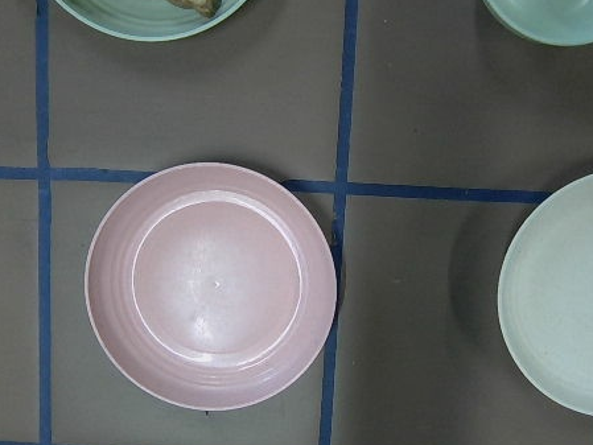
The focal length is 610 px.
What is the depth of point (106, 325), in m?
0.508
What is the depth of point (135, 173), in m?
0.502
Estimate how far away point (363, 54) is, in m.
0.485
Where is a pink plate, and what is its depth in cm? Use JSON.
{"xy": [209, 285], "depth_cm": 51.1}
